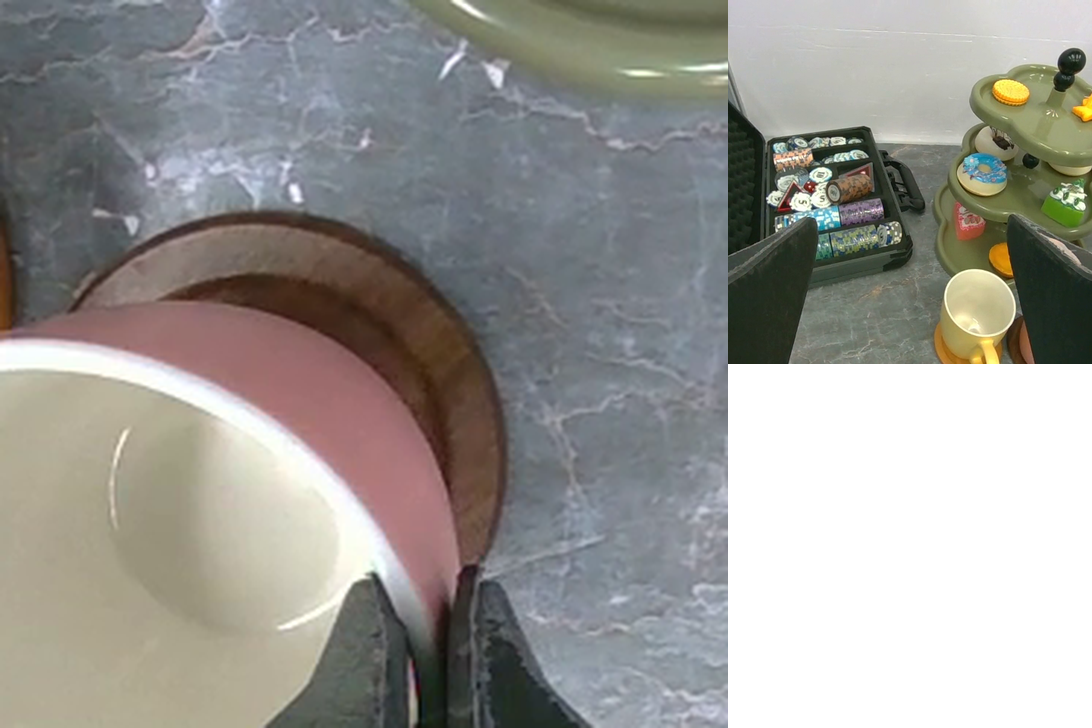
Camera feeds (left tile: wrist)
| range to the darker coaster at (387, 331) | 23.0 cm. |
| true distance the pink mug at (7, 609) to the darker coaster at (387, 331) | 8.4 cm. |
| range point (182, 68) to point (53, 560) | 9.5 cm. |
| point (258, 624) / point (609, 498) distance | 7.0 cm. |
